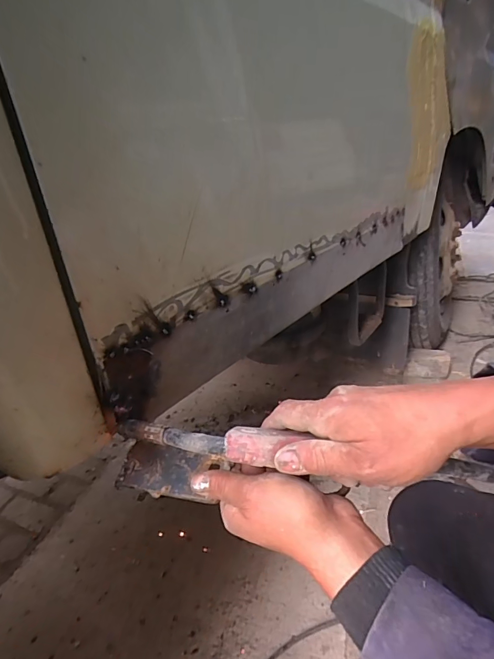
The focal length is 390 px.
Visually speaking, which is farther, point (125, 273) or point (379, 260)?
point (379, 260)

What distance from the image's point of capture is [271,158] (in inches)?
57.28

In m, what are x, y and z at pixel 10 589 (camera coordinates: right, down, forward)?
(-0.608, 0.669, 1.005)

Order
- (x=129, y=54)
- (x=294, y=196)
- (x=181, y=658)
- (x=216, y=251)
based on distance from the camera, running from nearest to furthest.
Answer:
(x=216, y=251) → (x=181, y=658) → (x=129, y=54) → (x=294, y=196)

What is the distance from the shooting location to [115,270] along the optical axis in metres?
0.352

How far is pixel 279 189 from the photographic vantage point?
1.630 m

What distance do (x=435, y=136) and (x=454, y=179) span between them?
29.04 inches

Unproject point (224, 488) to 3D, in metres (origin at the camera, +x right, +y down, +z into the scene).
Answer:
(-0.019, 0.137, 0.336)

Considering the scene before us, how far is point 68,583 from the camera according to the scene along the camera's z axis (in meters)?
0.966

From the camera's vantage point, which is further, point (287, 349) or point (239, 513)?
point (287, 349)

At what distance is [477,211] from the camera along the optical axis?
1.662 m

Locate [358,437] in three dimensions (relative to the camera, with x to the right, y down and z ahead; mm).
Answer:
(82, 79, 287)

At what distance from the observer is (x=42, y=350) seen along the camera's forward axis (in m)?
0.320

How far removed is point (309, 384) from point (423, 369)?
40.7 centimetres

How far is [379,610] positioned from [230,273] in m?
0.347

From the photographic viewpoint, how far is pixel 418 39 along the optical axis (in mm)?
761

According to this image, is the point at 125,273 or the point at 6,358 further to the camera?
the point at 125,273

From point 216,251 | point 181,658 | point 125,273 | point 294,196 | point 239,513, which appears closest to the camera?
point 239,513

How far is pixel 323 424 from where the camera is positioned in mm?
307

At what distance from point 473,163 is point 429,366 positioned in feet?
2.813

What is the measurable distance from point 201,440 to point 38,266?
0.189 m

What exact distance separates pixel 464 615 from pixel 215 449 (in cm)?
20.5

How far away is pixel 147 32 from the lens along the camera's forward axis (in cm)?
113.6
